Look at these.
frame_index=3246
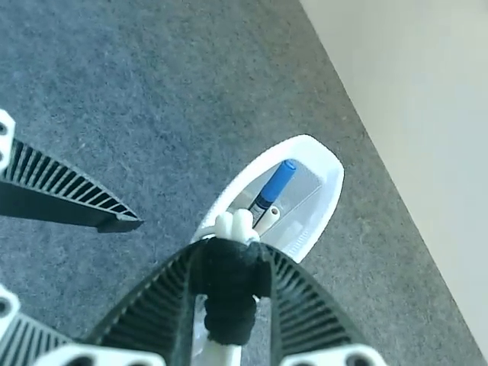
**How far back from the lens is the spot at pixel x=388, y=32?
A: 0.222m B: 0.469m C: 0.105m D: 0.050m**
B

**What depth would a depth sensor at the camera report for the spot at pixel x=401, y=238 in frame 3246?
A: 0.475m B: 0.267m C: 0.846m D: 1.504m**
A

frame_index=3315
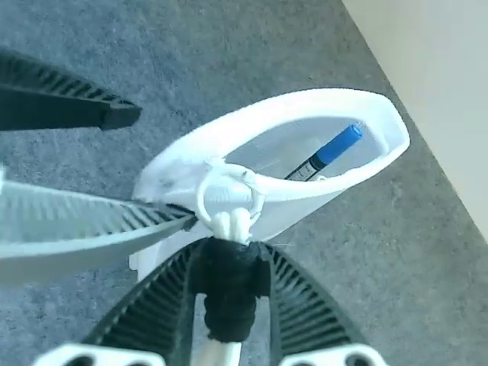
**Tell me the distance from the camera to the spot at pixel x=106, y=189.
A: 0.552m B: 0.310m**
B

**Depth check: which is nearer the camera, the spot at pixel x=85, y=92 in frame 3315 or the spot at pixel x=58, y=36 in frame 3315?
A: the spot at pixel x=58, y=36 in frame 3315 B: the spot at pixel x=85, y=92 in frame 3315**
B

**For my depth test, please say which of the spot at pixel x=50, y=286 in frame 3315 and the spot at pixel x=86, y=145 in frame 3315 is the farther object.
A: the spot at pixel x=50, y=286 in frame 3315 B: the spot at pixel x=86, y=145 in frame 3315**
B

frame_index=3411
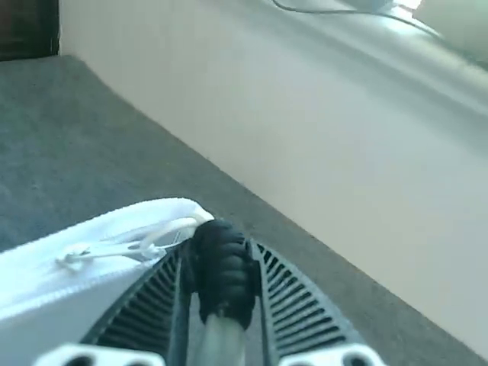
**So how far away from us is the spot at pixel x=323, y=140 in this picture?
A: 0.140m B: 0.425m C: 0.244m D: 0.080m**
B

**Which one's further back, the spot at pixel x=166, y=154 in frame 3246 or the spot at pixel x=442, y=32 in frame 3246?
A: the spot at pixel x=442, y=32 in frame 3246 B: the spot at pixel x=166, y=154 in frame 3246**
A

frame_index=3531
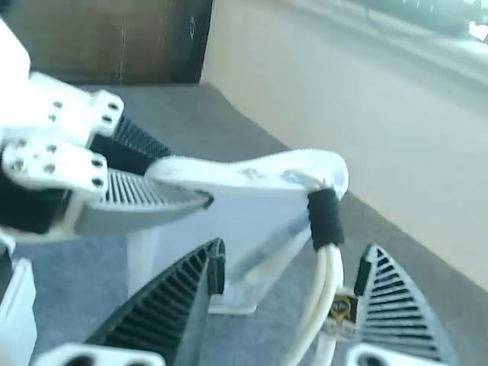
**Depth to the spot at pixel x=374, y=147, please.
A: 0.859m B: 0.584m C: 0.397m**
B

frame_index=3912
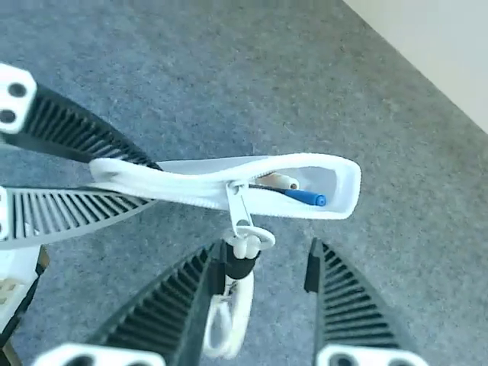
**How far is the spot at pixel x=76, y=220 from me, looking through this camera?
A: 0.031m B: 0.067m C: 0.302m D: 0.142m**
D

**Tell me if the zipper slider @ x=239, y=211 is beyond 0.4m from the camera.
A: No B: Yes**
A

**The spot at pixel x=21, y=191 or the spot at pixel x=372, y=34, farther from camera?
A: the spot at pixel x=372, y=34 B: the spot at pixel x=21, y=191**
A

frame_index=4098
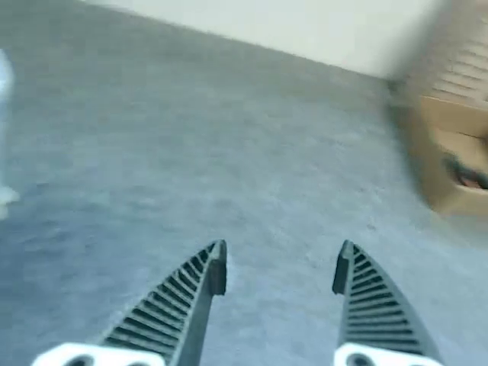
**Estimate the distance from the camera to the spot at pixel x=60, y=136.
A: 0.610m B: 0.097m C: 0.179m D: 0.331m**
D

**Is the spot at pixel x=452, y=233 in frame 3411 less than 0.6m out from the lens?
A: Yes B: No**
A

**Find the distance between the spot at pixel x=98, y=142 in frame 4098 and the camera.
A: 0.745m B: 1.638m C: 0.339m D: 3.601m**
C

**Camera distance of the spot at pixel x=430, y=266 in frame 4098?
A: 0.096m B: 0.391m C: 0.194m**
B

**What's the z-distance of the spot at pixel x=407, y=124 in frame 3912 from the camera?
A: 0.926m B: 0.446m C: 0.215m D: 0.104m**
B

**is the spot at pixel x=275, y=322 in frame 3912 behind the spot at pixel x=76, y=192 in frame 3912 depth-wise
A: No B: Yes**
B

